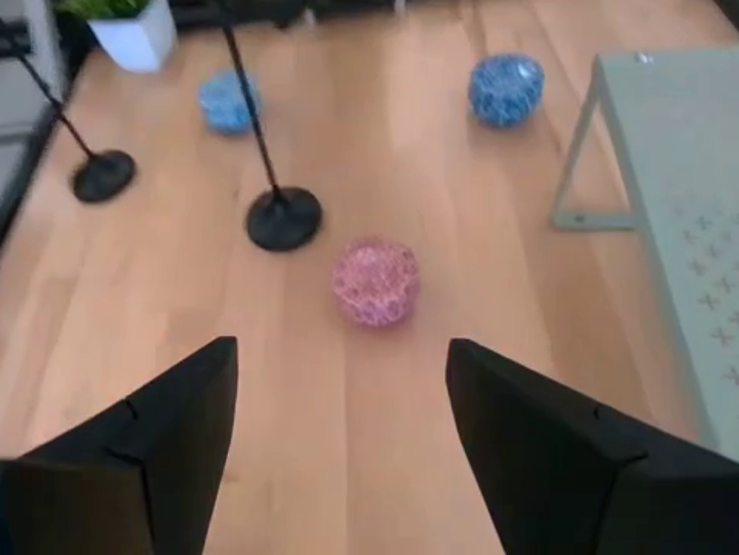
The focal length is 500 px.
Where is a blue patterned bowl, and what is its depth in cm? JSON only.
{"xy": [219, 94], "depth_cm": 49.0}
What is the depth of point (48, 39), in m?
0.598
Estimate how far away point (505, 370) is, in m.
0.087
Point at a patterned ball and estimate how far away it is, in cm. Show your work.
Location: (507, 76)
Edges: (506, 54), (506, 127)
Size in the image = 127 - 54 = 73 px
Physical size: about 6.4 cm
Distance = focal length * physical size / size in the image = 500 * 6.4 / 73 = 43.8 cm
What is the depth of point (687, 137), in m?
0.245
